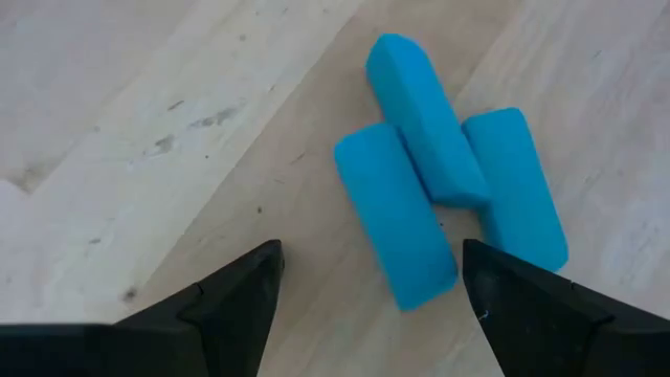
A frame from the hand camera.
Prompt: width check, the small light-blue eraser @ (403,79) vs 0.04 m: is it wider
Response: No.

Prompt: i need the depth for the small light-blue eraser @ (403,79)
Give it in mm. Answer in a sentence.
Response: The small light-blue eraser @ (403,79) appears at a camera distance of 101 mm.

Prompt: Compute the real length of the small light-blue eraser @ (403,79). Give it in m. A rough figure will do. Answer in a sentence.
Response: The longest visible dimension of the small light-blue eraser @ (403,79) is 0.06 m.

